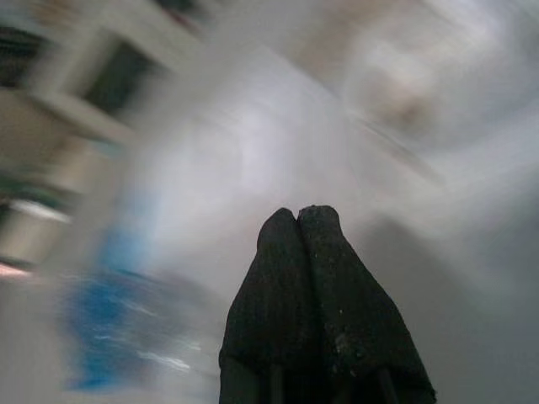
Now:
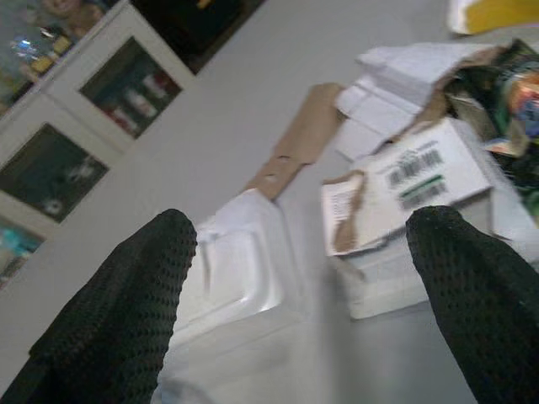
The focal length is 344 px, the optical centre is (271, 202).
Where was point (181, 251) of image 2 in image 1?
on the gripper
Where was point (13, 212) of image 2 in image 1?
[105, 127]
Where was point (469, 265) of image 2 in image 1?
on the gripper
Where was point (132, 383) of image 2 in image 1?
on the gripper
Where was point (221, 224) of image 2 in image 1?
[250, 120]
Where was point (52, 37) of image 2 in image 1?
out of view
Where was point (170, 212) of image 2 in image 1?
on the gripper
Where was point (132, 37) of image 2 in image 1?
out of view
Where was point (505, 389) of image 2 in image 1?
on the gripper
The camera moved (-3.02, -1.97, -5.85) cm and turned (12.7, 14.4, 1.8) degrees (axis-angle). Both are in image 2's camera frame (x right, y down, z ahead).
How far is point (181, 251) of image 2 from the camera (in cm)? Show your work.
Same point in image 1: it moves with the camera, so can't triangulate
Depth by eye ≈ 9.2 cm
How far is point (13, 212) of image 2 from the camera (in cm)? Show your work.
Same point in image 1: (105, 127)
Lens distortion: small
With the camera's turn undone = (105, 127) rotated by (-12.7, -14.4, -1.8) degrees = (-15, 206)
Shift in x = -15 − 13 = -28 px
Pixels from centre = -15 − 271 = -286 px
Depth = (focal length × move right − pixels from centre × move ahead) ÷ shift = (344 × (-3.02) − (-286) × (-5.85)) ÷ (-28) = (-1038.88 − 1673.1) ÷ (-28) = -2711.98 ÷ (-28) = 96.9 cm
